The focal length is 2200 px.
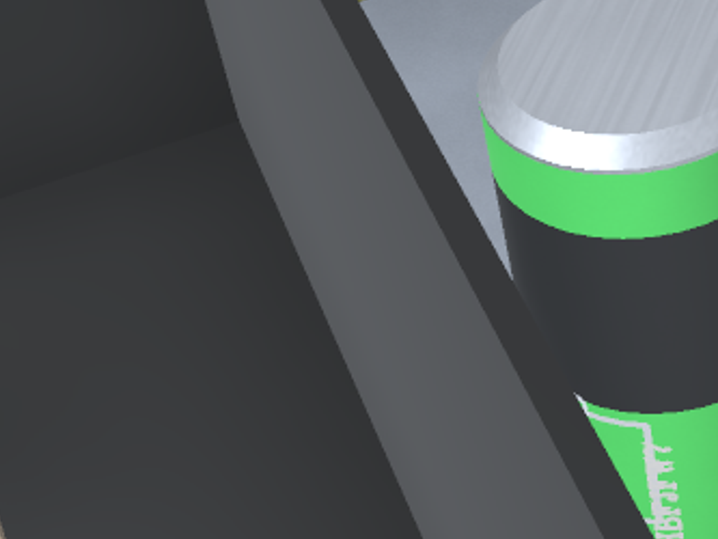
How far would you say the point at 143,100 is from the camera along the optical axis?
1.899ft

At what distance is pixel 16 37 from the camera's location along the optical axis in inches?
21.92

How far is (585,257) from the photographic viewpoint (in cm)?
36.6

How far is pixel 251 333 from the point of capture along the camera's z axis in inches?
20.79

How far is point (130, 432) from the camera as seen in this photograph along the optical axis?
511 mm

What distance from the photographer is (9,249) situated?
0.569m

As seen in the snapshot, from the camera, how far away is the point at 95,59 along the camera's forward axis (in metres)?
0.567
